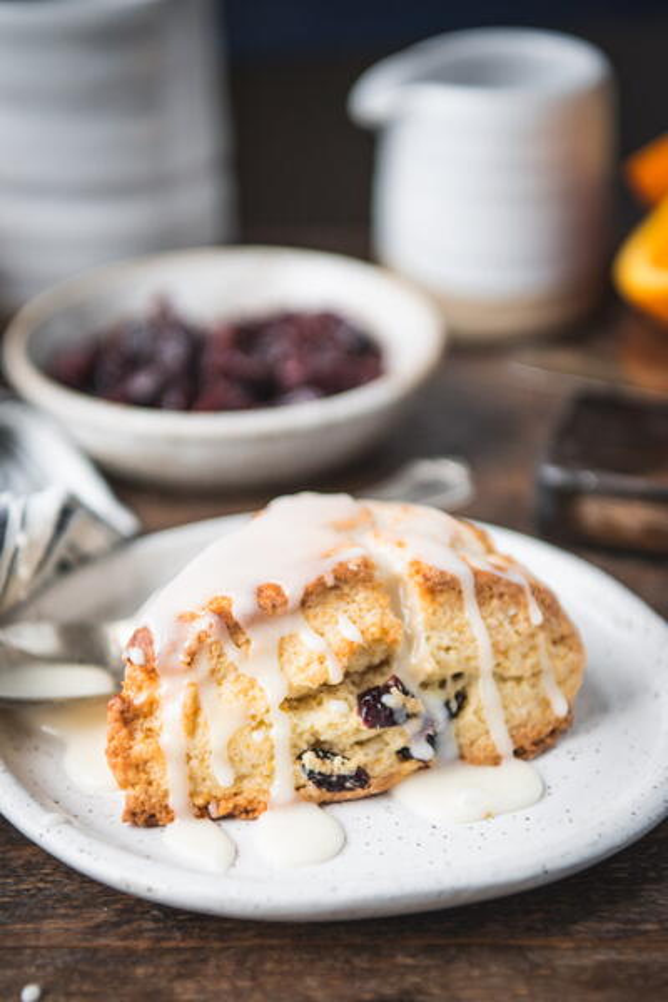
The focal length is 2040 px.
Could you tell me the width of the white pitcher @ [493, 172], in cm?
That'd be about 9.7 centimetres.

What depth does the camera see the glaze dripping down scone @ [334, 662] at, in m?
Maybe 0.429 metres.

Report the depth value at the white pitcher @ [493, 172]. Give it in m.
Maybe 0.635 metres.

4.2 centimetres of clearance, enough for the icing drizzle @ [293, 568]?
No

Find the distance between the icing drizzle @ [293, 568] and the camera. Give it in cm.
Approximately 43.8 centimetres.

